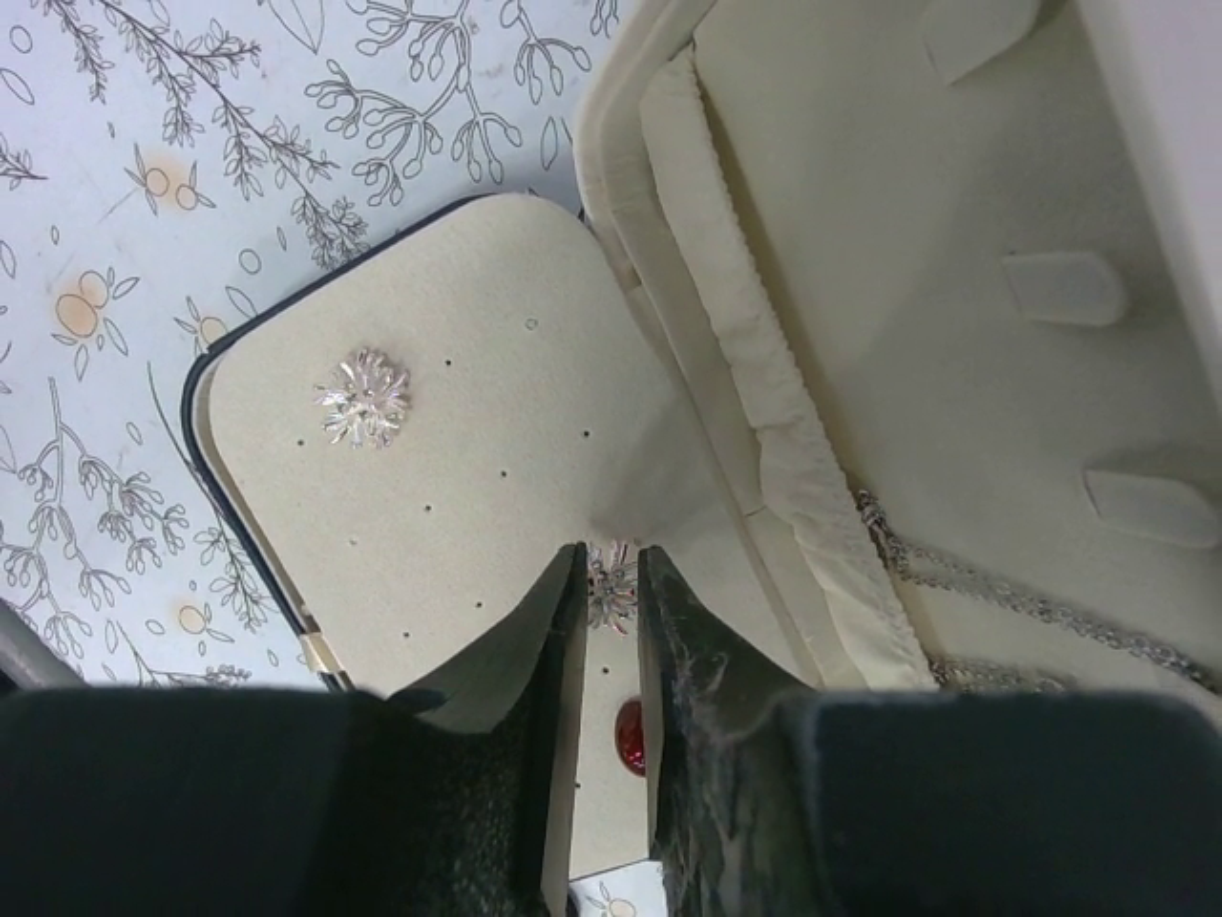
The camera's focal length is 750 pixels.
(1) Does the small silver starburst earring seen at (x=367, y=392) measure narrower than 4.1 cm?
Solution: yes
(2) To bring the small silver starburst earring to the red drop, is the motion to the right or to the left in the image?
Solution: right
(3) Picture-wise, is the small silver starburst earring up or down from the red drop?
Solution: up
